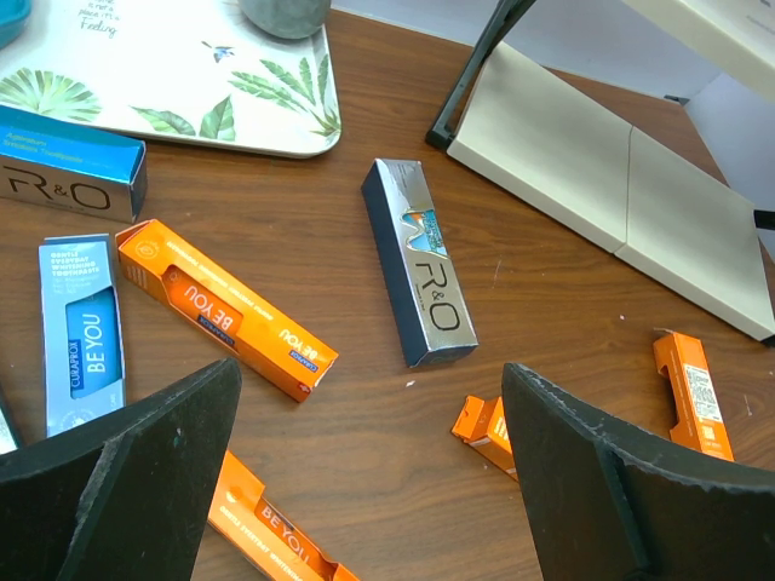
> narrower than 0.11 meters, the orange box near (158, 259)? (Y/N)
Y
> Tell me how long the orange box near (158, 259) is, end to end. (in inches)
It measures roughly 6.5 inches.
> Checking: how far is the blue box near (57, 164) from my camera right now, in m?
I'd estimate 0.305 meters.
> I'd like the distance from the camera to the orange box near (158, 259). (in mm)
Somewhere near 313 millimeters.
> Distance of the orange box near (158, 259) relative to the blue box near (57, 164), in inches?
My estimate is 3.5 inches.
